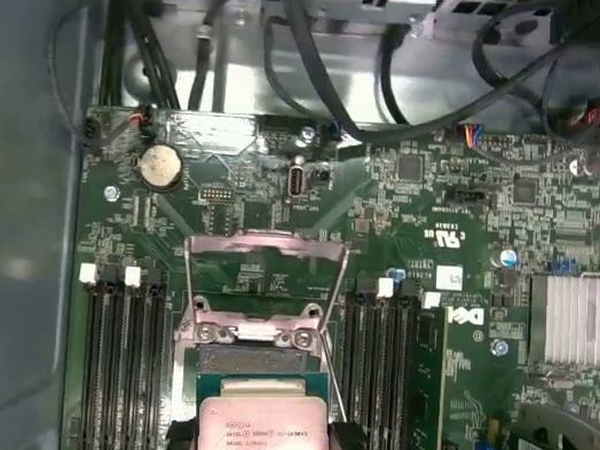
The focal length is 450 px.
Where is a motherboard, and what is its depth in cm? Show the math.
Position in the image: (443, 249)
Edges: (72, 299), (577, 300)
Size in pixels = sqrt((577 - 72)^2 + (300 - 299)^2) = 505 px
Physical size ≈ 24.3 cm
Depth = focal length * physical size / size in pixels = 450 * 24.3 / 505 = 21.7 cm
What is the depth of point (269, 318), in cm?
22.0
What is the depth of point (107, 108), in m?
0.227
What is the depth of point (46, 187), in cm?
19.6
